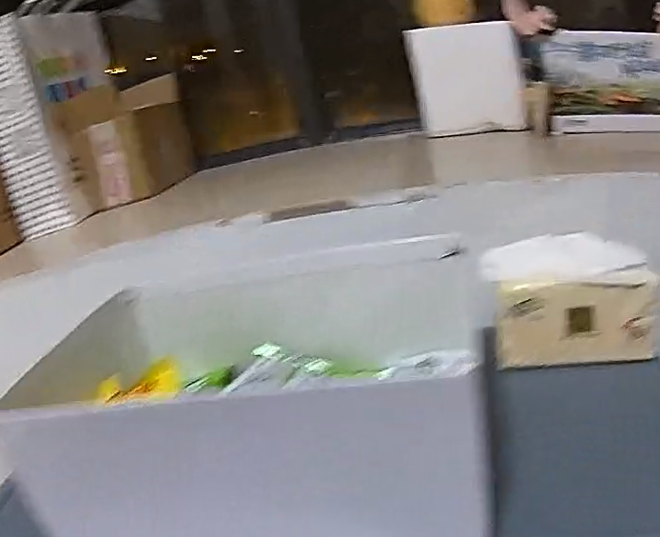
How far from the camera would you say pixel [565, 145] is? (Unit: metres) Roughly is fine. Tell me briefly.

Seen from the camera, pixel [565, 145] lies at a depth of 0.71 m.

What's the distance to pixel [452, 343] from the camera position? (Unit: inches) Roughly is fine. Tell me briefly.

From the viewpoint of this photo, pixel [452, 343] is 18 in away.

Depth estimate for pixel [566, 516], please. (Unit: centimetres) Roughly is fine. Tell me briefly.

Pixel [566, 516] sits 29 cm from the camera.

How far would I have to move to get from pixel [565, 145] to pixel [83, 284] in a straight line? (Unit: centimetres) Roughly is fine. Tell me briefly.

distance from pixel [565, 145] to pixel [83, 284] is roughly 62 cm

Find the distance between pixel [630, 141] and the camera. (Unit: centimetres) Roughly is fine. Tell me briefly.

Relative to the camera, pixel [630, 141] sits at a depth of 71 cm.

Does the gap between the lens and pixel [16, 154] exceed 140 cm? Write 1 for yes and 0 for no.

0

